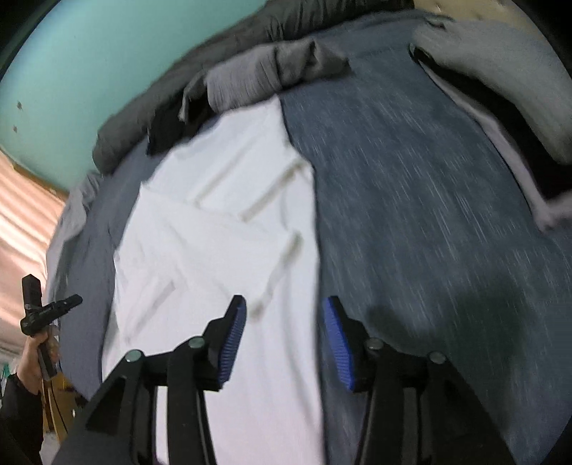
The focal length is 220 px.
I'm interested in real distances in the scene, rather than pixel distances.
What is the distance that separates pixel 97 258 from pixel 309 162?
2.603ft

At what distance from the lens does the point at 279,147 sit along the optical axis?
1.025ft

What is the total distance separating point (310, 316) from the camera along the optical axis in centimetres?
21.0

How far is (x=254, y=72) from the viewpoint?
1.193 feet

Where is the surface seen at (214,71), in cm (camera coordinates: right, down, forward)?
(-18.9, -46.7, 42.8)

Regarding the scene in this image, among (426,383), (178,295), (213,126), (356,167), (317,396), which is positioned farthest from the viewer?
(213,126)

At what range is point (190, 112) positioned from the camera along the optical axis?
528 millimetres

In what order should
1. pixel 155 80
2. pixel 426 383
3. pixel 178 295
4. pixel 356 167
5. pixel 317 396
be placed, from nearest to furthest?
1. pixel 426 383
2. pixel 317 396
3. pixel 356 167
4. pixel 178 295
5. pixel 155 80

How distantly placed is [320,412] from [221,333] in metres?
0.144

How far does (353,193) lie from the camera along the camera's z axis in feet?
0.779

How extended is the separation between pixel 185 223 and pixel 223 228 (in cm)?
10.4

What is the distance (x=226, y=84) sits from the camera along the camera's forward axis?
41.8cm

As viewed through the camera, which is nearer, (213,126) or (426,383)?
(426,383)

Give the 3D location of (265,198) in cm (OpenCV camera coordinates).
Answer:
(-2.6, -6.5, 29.5)

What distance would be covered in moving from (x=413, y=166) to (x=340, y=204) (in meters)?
0.102

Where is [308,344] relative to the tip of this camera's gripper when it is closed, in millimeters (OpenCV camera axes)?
(22, 59, 69)

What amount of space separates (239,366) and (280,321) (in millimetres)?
76

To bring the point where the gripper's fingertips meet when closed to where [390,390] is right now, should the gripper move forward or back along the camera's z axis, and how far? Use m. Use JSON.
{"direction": "back", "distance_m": 0.074}

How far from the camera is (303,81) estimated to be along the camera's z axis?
383 millimetres

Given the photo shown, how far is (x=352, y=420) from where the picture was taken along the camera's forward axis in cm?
13.3

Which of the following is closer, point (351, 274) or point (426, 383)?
point (426, 383)

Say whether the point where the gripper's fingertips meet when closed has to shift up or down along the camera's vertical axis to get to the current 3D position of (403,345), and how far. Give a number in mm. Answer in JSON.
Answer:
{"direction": "down", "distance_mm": 45}

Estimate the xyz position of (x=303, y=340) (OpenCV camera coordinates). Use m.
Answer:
(0.018, 0.093, 0.203)

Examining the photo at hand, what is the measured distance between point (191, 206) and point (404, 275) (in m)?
0.360

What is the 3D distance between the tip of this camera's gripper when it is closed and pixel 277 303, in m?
0.107

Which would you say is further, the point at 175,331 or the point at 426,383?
the point at 175,331

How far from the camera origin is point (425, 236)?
177 mm
